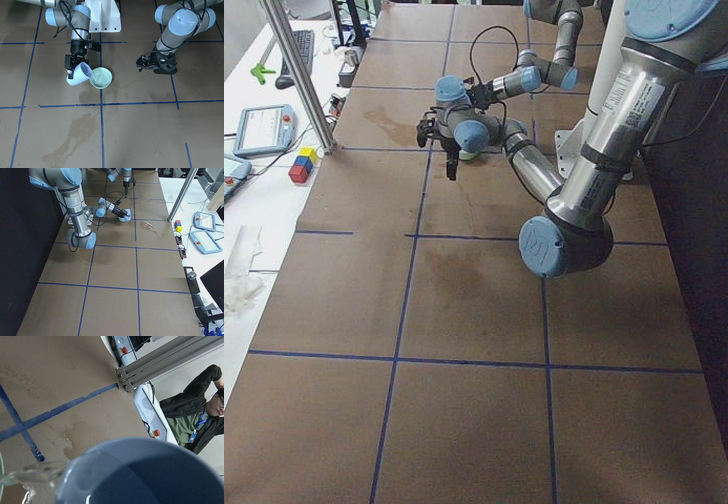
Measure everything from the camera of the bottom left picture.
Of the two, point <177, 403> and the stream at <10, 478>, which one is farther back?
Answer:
point <177, 403>
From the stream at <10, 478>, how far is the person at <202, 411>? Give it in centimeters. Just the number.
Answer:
175.1
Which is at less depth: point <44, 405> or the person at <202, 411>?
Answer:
point <44, 405>
